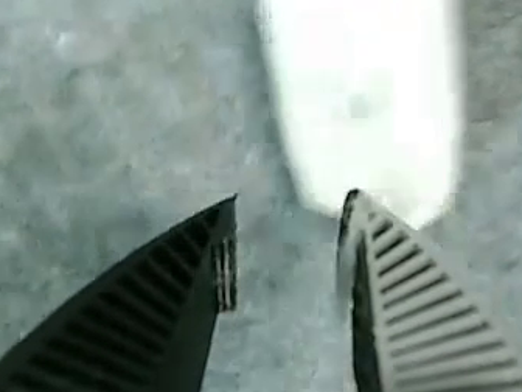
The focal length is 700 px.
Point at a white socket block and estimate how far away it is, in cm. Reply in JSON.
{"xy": [359, 33], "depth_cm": 14.0}
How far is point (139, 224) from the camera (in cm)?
16.5
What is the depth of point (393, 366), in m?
0.086
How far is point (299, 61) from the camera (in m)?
0.144
